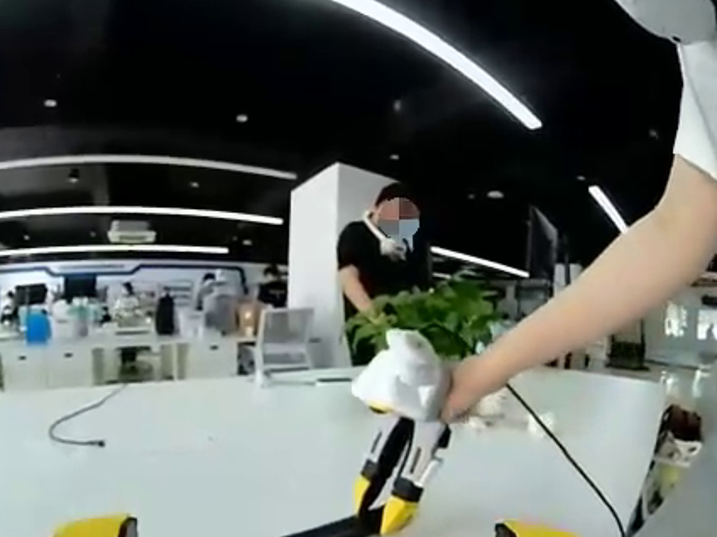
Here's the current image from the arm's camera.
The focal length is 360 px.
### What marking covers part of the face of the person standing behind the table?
A pixelated mosaic of blurred squares covers part of the face.

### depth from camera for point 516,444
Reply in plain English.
Somewhere near 522 mm.

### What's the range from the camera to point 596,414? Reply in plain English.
About 673 mm from the camera.

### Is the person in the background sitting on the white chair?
No, the person is standing.

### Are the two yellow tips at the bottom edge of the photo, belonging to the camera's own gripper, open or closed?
The gripper is open, with its two tips wide apart.

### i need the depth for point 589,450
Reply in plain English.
The depth is 471 mm.

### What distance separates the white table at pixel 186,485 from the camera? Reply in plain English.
I'd estimate 348 mm.

